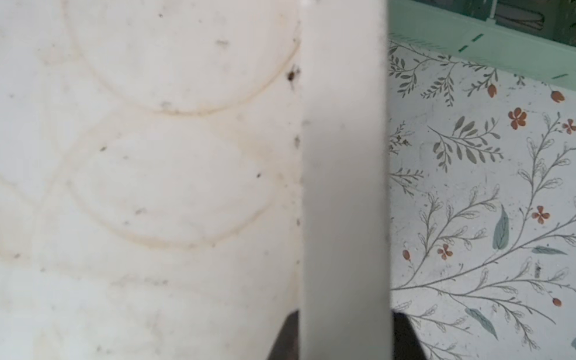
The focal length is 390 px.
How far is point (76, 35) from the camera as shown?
0.386 feet

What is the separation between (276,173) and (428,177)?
0.821 ft

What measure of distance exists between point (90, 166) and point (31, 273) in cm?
3.1

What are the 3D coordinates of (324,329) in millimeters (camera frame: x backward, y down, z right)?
(-74, 24, 7)

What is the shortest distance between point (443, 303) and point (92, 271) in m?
0.29

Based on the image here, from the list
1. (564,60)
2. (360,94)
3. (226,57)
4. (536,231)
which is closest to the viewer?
(360,94)

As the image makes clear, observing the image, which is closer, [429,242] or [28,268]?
[28,268]

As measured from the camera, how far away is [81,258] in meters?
0.12

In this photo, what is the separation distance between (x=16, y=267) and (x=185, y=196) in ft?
0.17

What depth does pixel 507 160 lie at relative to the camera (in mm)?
314

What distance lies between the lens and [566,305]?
12.47 inches

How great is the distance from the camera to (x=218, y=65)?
10.9cm

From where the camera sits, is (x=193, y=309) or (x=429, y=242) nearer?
(x=193, y=309)

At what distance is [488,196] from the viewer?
0.32 m

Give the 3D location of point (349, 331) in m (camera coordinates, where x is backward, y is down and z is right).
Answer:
(-0.074, 0.024, 0.012)

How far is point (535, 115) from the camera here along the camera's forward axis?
0.31 metres

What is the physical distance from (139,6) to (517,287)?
342 millimetres

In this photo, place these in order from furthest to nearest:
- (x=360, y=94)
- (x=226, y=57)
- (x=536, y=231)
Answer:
1. (x=536, y=231)
2. (x=226, y=57)
3. (x=360, y=94)

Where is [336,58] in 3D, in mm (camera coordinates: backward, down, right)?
(-71, -22, 9)

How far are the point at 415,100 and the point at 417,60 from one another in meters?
0.03

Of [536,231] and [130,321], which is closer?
[130,321]

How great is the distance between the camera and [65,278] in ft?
0.41

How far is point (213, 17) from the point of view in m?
0.11
